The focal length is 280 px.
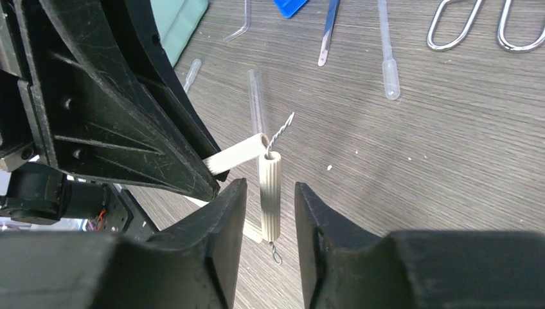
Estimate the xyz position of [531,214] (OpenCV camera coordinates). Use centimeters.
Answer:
(16.4, 3.7, 17.5)

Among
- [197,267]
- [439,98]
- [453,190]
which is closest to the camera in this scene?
[197,267]

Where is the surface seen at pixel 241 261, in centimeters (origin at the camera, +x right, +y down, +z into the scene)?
(-3.5, 11.3, 29.7)

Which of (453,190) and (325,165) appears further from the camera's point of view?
(325,165)

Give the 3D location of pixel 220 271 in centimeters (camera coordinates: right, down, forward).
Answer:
(-1.7, 3.7, 8.8)

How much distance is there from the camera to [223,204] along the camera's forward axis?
10.6 cm

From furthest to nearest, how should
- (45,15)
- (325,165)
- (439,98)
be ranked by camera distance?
(325,165), (439,98), (45,15)

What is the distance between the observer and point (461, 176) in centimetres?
20.2

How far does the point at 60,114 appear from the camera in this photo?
0.123 meters

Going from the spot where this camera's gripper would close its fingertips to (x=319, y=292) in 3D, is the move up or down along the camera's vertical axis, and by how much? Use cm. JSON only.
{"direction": "down", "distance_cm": 2.2}

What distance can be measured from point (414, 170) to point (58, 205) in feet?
1.584

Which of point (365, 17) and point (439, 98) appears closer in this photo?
point (439, 98)

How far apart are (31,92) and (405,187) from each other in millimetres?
238

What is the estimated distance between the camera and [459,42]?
0.731 feet

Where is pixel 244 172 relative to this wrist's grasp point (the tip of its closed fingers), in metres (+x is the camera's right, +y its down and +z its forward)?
(-0.032, 0.003, 0.176)

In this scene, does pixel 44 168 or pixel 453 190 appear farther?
pixel 44 168

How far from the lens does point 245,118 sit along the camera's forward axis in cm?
34.7

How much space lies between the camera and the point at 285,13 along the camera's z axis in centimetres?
33.5

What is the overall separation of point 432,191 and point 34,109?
247mm

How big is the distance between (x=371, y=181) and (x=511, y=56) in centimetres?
13.6

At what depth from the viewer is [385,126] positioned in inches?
9.55

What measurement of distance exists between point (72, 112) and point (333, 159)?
0.669 ft

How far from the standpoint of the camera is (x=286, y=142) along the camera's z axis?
11.85 inches

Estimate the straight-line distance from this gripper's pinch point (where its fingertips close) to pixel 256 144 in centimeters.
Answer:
2.7

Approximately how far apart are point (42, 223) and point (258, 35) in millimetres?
413

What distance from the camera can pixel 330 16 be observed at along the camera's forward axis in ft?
0.999

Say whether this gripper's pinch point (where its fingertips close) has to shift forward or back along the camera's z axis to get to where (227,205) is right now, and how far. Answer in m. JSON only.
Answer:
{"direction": "back", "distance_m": 0.043}
